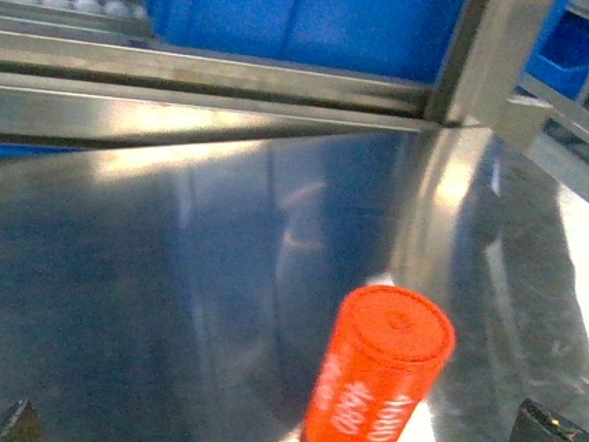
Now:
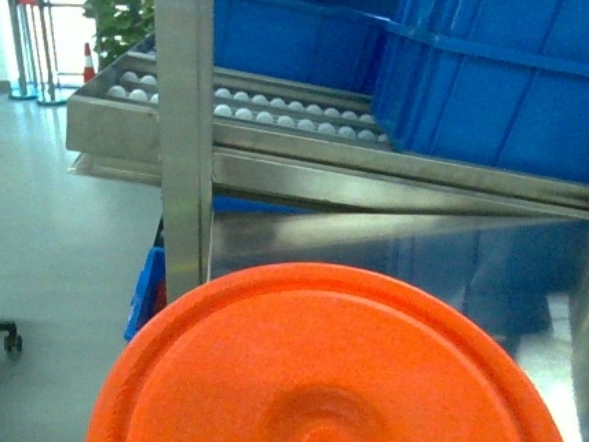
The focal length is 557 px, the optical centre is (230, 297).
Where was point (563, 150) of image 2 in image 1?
[367, 31]
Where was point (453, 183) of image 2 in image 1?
[225, 90]
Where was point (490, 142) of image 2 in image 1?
[272, 23]
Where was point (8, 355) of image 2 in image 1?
out of view
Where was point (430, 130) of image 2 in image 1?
[186, 5]
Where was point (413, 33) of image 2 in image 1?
out of view
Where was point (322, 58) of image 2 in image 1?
out of view
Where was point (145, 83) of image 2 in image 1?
out of view
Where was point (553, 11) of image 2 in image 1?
out of view
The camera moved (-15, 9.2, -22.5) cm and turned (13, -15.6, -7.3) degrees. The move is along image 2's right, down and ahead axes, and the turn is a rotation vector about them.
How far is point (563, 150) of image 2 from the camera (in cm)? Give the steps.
In image 1: (367, 31)
Lens distortion: small
Corrected for the turn = (367, 31) rotated by (-13, 15.6, 7.3) degrees = (553, 182)
Disparity in y = 182 - 150 = 32 px
Pixels from centre = 182 - 297 = -115 px
Depth = (focal length * move down - pixels from centre * move ahead) / disparity = (557 * 9.2 - (-115) * (-22.5)) / 32 = (5124.4 - 2587.5) / 32 = 2536.9 / 32 = 79.3 cm
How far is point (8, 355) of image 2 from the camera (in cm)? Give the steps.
In image 1: out of view, so can't triangulate
Depth ≈ 174.6 cm
